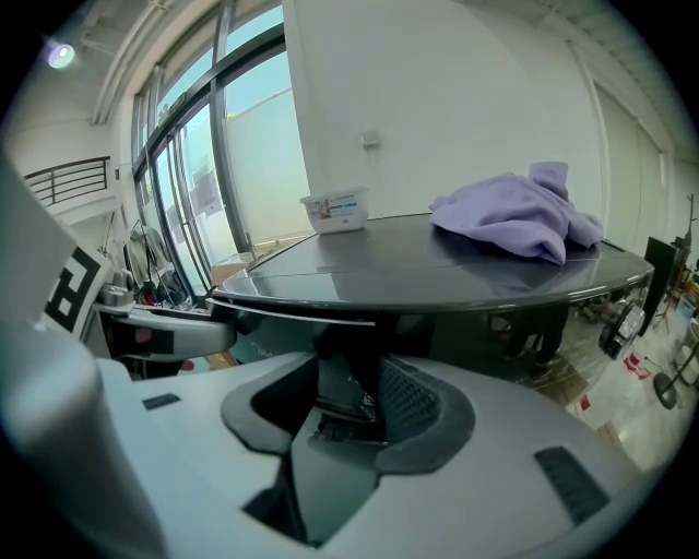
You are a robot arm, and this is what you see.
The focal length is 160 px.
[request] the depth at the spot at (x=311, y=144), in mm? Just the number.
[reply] 726
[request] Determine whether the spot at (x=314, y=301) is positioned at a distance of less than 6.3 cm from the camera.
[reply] no
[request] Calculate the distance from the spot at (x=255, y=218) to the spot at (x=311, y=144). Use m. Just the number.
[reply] 0.861
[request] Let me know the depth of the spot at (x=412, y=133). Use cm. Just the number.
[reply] 63.0
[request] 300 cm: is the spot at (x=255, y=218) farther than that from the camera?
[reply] no
